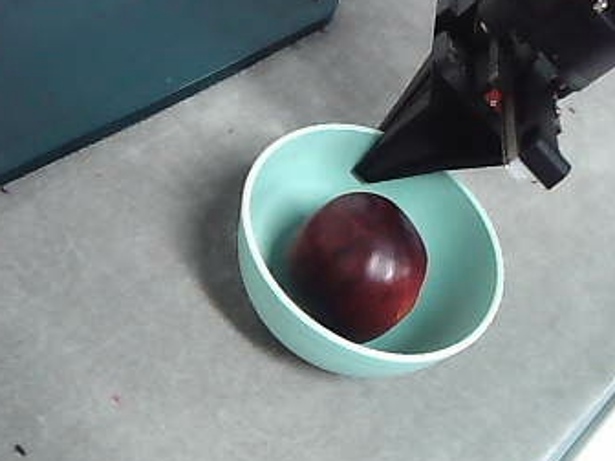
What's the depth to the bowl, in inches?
15 inches
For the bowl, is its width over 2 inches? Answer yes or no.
yes
